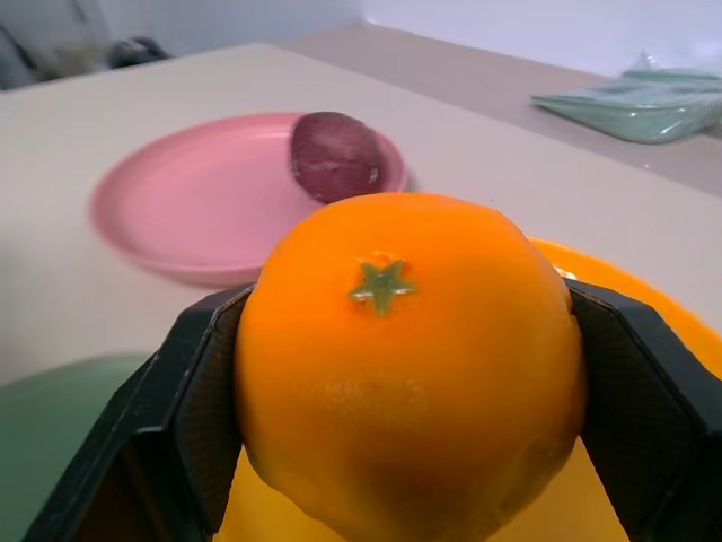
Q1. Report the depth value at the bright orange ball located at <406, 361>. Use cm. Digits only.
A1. 6.5

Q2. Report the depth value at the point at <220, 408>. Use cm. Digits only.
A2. 7.1

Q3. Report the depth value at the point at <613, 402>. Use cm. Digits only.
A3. 7.1

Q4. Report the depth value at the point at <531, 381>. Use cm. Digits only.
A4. 6.6

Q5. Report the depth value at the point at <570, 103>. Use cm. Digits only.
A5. 38.0

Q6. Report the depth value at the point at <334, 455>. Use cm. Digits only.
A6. 6.5

